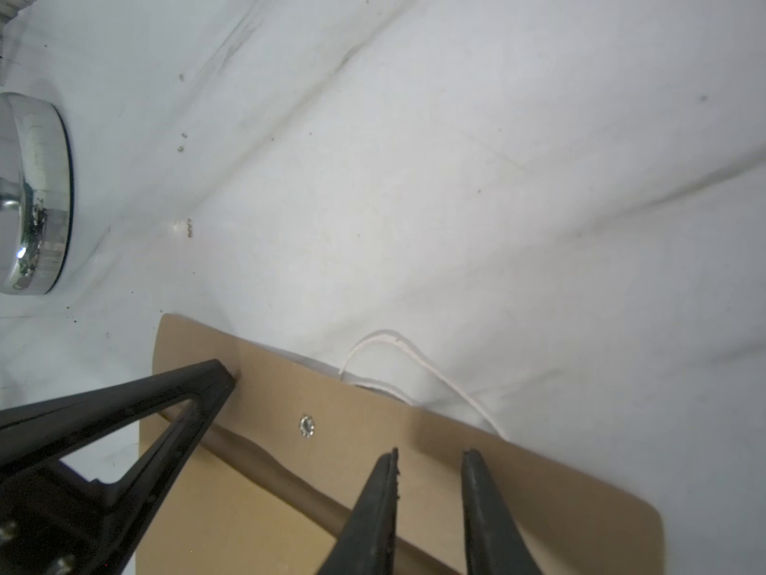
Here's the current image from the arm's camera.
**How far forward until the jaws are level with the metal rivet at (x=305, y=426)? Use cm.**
3.1

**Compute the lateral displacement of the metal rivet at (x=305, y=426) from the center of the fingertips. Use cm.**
left 5.1

